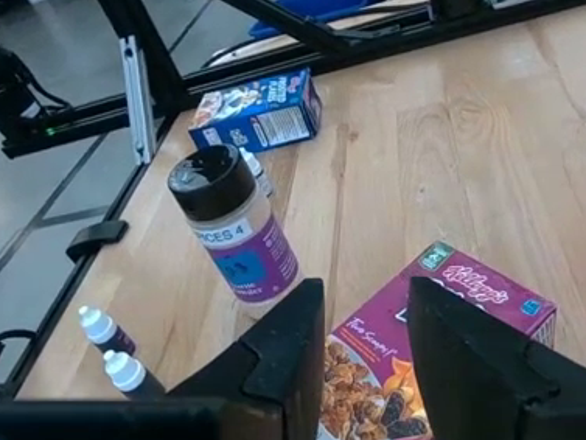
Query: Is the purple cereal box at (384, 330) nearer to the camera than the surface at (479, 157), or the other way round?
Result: the purple cereal box at (384, 330)
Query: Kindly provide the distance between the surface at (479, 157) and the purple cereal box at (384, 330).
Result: 0.197 metres
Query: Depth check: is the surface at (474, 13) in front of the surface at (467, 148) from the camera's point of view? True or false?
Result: false
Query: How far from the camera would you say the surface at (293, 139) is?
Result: 0.487 metres
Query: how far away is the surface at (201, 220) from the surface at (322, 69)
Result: 0.364 metres
